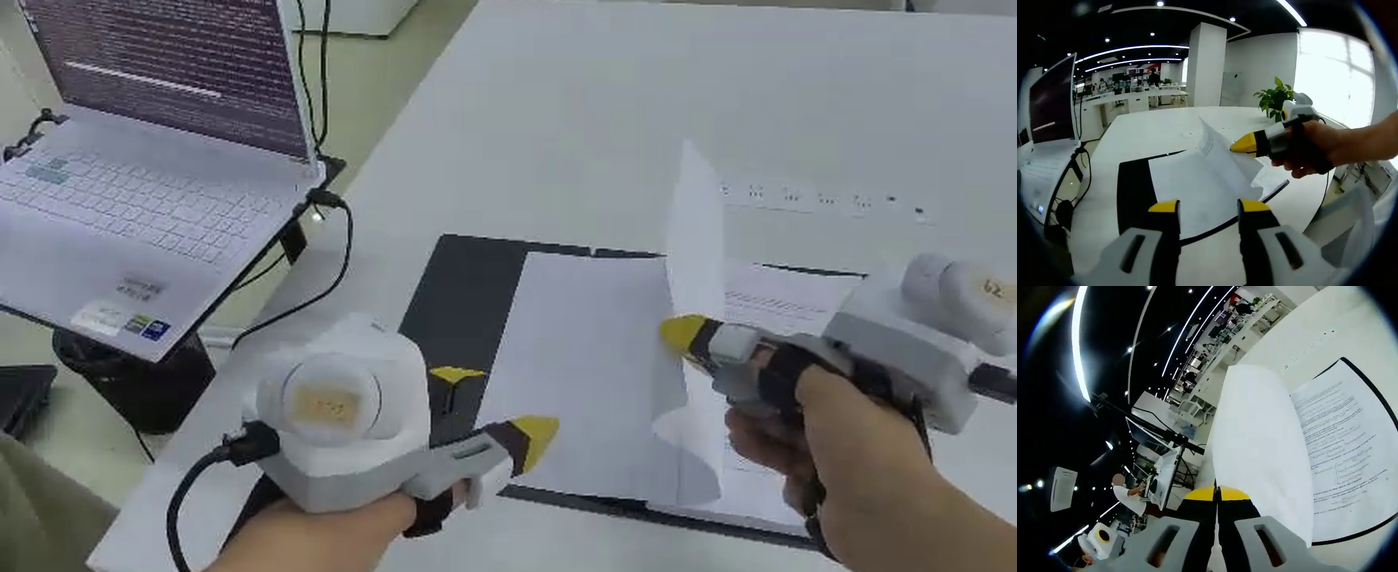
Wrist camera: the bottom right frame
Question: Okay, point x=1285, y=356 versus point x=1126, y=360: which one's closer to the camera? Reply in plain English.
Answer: Looking at point x=1285, y=356 and point x=1126, y=360, what sits nearer the lens is point x=1285, y=356.

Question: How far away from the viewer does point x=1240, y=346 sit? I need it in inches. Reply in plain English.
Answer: Point x=1240, y=346 lies at roughly 72.6 in from the camera.

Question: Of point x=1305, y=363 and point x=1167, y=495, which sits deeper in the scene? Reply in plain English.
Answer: Of the two, point x=1305, y=363 and point x=1167, y=495, the farther is point x=1167, y=495.

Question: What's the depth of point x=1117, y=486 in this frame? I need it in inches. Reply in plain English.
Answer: In this image, the depth of point x=1117, y=486 is roughly 65.5 in.

